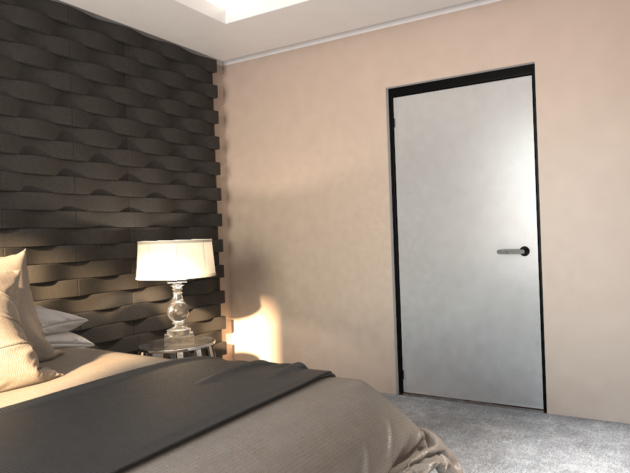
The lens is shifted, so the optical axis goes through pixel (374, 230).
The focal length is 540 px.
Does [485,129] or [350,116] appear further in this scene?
[350,116]

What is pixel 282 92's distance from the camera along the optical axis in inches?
162

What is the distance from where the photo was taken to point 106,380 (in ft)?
5.96

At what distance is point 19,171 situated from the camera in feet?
9.51

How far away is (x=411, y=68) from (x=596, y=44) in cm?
114

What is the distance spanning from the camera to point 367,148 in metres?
3.77

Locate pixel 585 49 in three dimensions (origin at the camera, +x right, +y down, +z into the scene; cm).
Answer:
(120, -103, 309)

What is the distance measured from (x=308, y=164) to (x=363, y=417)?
2.52 meters

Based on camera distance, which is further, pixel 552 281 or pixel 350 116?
pixel 350 116

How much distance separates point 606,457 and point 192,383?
197cm

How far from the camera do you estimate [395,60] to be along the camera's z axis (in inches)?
144

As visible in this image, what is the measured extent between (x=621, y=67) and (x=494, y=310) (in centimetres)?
159

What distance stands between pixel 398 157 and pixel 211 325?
6.23ft

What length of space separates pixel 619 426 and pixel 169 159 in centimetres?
330

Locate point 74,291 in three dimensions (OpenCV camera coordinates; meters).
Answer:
(-1.74, 0.35, 3.13)

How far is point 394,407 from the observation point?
200 cm

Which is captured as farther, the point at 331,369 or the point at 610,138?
the point at 331,369

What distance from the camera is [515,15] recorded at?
3268 mm

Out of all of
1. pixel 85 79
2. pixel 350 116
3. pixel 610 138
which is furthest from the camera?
pixel 350 116

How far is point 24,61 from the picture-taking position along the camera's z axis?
9.60 ft

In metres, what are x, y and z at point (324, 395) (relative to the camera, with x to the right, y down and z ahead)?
(-0.17, 0.55, 1.82)

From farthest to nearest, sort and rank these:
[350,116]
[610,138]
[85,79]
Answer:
[350,116] → [85,79] → [610,138]

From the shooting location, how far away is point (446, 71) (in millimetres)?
3487
